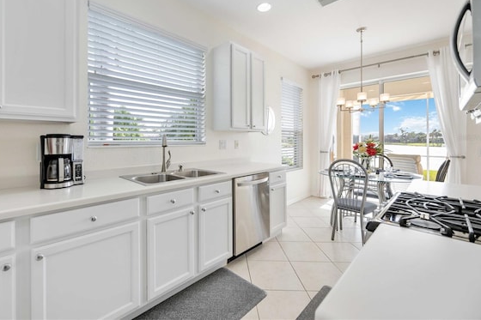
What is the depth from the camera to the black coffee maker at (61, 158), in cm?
152.9
